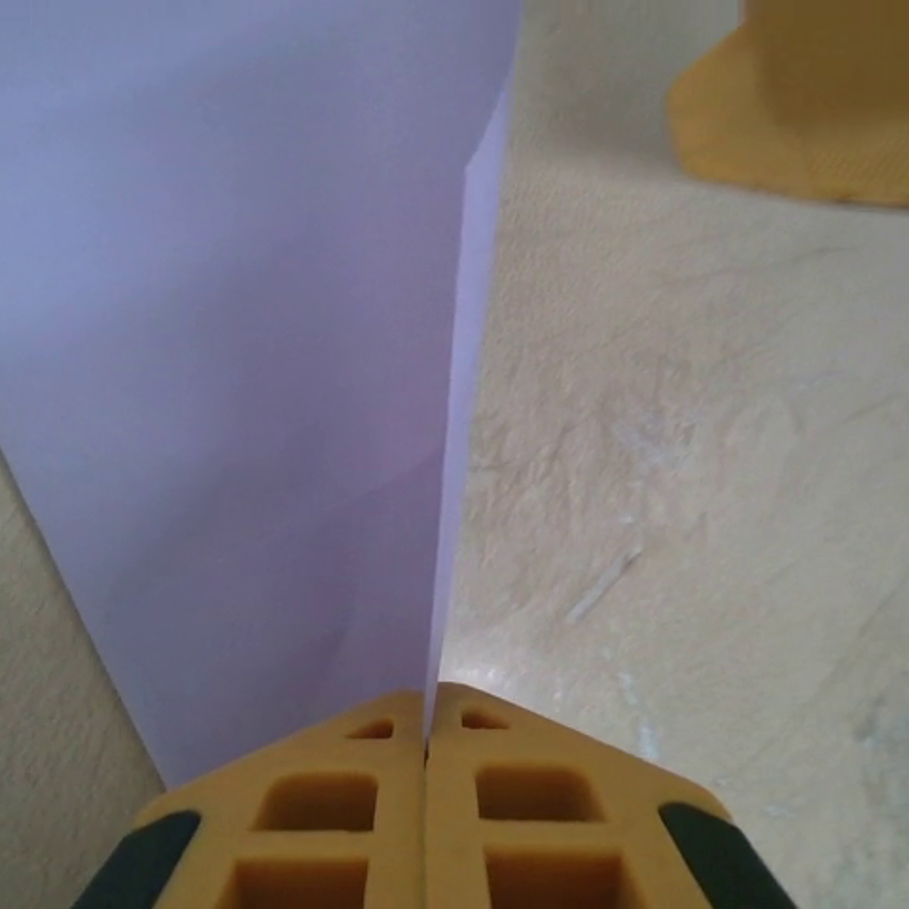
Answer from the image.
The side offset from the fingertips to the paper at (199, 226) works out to three centimetres to the left.
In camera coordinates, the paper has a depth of ten centimetres.
